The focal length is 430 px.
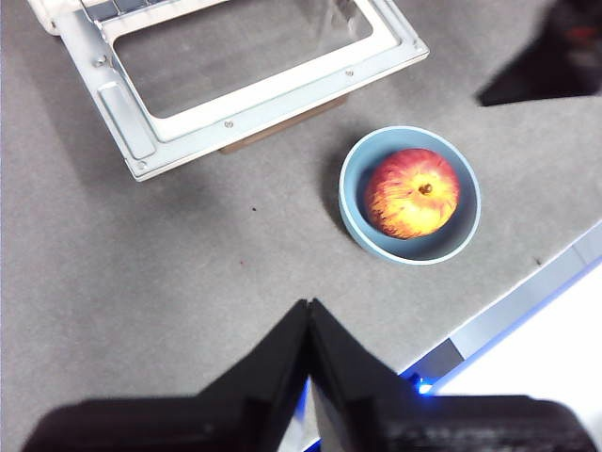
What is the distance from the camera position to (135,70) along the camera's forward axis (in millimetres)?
403

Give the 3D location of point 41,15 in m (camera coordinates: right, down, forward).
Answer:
(-0.219, -0.174, 0.351)

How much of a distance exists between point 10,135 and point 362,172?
0.304 metres

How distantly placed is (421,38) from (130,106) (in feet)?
1.034

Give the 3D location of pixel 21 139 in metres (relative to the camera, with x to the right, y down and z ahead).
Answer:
(-0.244, -0.074, 0.365)

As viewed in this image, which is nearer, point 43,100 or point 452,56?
point 43,100

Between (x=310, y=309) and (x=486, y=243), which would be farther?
(x=486, y=243)

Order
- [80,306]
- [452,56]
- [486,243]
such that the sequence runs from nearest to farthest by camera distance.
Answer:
[80,306], [486,243], [452,56]

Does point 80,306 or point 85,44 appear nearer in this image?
point 80,306

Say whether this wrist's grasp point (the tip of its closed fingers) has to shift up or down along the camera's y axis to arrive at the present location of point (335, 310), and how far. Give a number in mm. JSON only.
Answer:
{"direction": "down", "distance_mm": 42}

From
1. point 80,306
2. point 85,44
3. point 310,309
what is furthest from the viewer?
point 85,44

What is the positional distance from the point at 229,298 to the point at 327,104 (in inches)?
8.28

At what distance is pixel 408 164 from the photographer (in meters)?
0.342

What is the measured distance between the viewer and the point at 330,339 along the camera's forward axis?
0.332 ft

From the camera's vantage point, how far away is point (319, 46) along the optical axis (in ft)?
1.461

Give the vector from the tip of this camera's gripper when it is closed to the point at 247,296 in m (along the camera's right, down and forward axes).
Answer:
(-0.051, 0.029, 0.234)

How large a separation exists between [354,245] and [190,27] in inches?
10.61

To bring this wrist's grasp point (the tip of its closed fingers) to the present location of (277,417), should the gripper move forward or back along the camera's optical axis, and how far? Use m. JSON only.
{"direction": "back", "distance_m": 0.045}

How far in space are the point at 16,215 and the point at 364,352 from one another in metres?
0.354

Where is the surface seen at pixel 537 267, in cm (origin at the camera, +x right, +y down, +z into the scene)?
(21.8, 3.9, 40.8)

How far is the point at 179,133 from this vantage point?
1.130ft

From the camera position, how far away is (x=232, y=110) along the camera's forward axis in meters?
0.359

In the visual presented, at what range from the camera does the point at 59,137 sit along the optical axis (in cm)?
37.1

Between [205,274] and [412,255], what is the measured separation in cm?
17.5

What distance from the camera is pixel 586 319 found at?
1.327 ft

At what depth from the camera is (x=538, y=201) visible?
1.413 ft

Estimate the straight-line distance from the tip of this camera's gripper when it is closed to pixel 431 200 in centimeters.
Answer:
23.9
